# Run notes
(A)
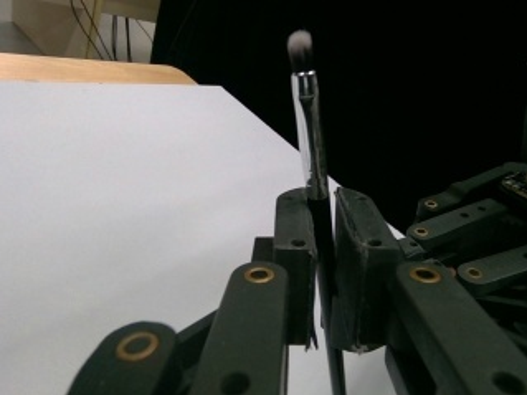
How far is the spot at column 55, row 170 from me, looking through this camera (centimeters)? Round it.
29 centimetres
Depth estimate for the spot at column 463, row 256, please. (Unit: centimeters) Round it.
15 centimetres
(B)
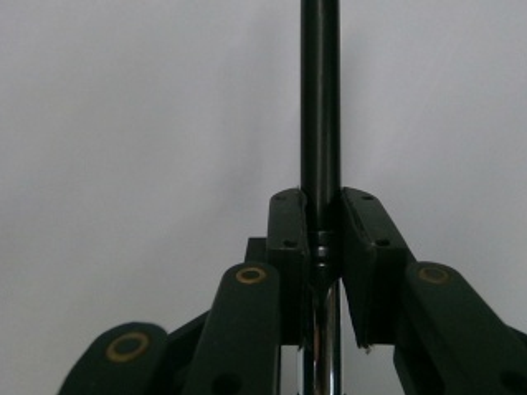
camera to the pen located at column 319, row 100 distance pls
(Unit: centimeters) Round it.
9 centimetres
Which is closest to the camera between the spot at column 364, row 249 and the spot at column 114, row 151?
The spot at column 364, row 249
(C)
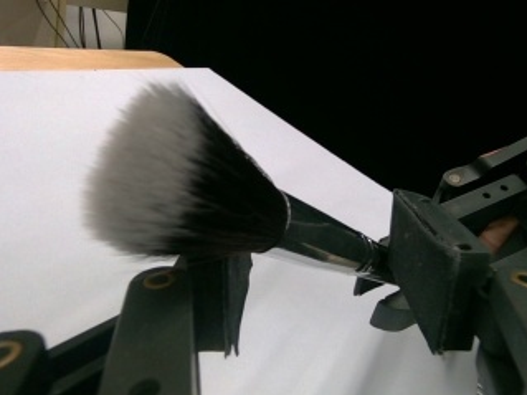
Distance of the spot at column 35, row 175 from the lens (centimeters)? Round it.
27 centimetres
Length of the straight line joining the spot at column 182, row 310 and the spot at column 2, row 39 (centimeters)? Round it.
203 centimetres
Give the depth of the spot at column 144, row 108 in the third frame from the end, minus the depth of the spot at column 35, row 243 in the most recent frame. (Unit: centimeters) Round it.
20 centimetres
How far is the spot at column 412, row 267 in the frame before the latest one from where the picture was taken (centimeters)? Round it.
7 centimetres
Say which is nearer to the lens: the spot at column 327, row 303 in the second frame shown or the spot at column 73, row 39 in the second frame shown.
The spot at column 327, row 303 in the second frame shown
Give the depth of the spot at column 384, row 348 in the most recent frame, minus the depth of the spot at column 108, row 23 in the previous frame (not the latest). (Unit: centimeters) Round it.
11 centimetres
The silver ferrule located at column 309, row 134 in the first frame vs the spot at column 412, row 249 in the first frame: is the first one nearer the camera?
Yes
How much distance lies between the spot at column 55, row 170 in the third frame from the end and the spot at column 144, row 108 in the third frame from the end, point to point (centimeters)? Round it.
16 centimetres
